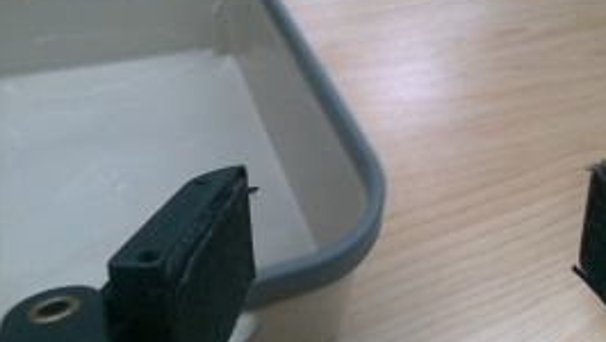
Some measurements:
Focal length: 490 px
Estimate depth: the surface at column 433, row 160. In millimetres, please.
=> 302mm
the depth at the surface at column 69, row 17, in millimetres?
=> 335mm
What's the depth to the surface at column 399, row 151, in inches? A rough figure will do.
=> 12in
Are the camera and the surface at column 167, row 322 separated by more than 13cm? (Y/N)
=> N
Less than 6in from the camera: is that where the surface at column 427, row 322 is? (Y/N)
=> N
